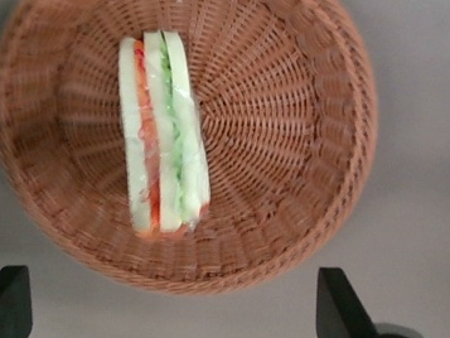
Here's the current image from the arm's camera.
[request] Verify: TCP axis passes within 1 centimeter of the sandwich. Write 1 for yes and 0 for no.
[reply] 0
